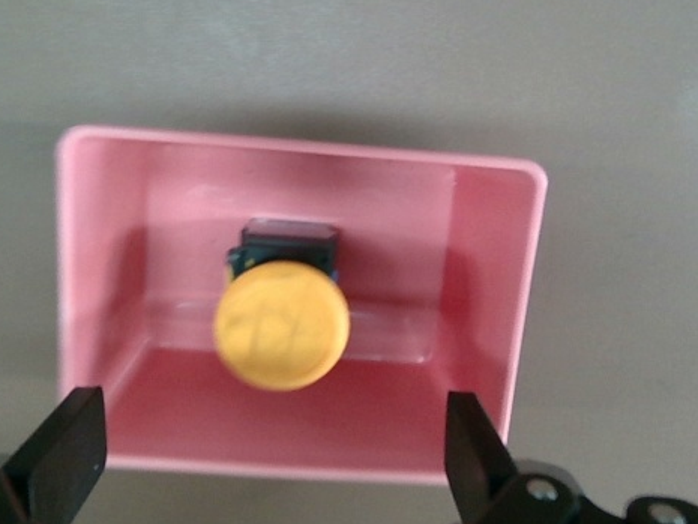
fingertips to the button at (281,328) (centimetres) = 2.2
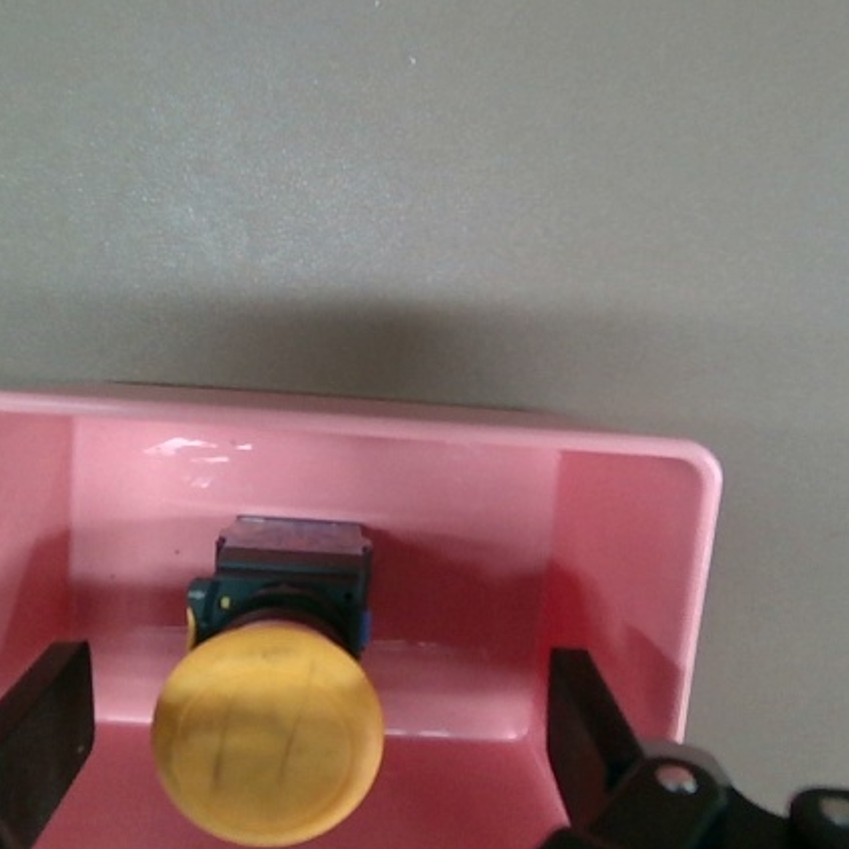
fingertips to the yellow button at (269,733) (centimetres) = 3.8
